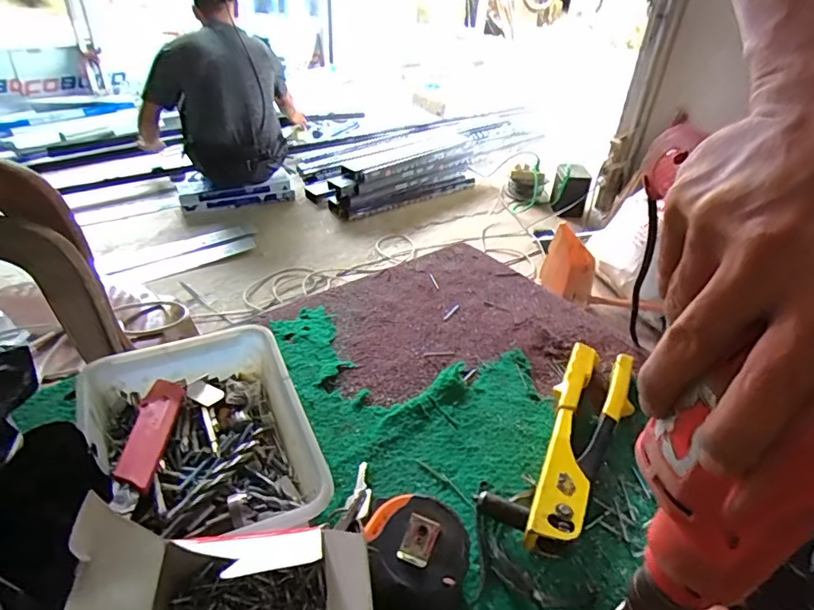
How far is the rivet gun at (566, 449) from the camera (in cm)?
48.4
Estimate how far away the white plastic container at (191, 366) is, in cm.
44.2
